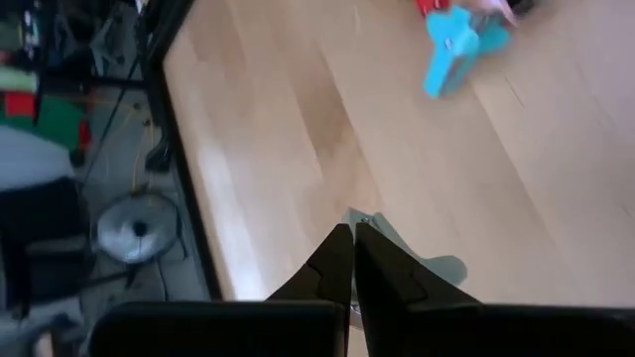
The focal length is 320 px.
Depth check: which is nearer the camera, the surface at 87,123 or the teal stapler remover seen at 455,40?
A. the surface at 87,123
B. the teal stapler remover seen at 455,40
B

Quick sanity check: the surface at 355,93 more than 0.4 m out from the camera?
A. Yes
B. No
B

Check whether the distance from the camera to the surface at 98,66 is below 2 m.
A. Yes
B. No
B

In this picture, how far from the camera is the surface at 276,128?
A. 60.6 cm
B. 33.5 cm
B

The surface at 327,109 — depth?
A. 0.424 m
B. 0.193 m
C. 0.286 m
C

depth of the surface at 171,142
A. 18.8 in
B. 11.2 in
A

